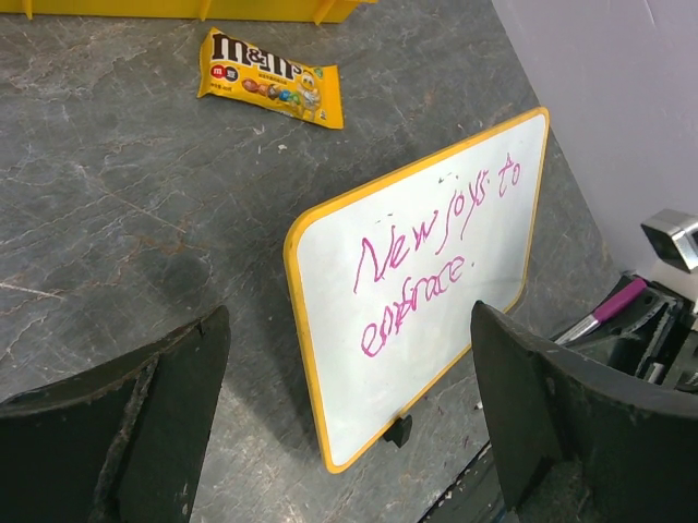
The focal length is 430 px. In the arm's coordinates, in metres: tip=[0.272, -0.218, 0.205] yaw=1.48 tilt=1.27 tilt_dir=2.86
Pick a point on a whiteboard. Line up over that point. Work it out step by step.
Whiteboard: pixel (390, 262)
Spot straight below the gripper: (207, 369)
Gap right in the image ~ 0.082 m
Gap up in the image ~ 0.063 m
Image right, in the arm's axes = (cos(yaw), sin(yaw)) = (cos(1.48), sin(1.48)) = (0.091, 0.996)
Image up, in the arm's axes = (-sin(yaw), cos(yaw)) = (-0.996, 0.091)
Move = gap right * image right + gap up * image up = 0.082 * (0.091, 0.996) + 0.063 * (-0.996, 0.091) = (-0.055, 0.087) m
Target = tip + move = (0.272, -0.218) + (-0.055, 0.087) = (0.217, -0.131) m
Distance to move = sqrt((-0.055)**2 + 0.087**2) = 0.103 m
Already lined up (within 0.02 m)? 0.103 >= 0.02, so no
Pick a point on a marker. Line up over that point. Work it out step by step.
Marker: pixel (609, 309)
Spot straight below the gripper: (207, 369)
Gap right in the image ~ 0.276 m
Gap up in the image ~ 0.048 m
Image right, in the arm's axes = (cos(yaw), sin(yaw)) = (cos(1.48), sin(1.48)) = (0.091, 0.996)
Image up, in the arm's axes = (-sin(yaw), cos(yaw)) = (-0.996, 0.091)
Move = gap right * image right + gap up * image up = 0.276 * (0.091, 0.996) + 0.048 * (-0.996, 0.091) = (-0.023, 0.279) m
Target = tip + move = (0.272, -0.218) + (-0.023, 0.279) = (0.249, 0.061) m
Distance to move = sqrt((-0.023)**2 + 0.279**2) = 0.280 m
Already lined up (within 0.02 m)? 0.280 >= 0.02, so no
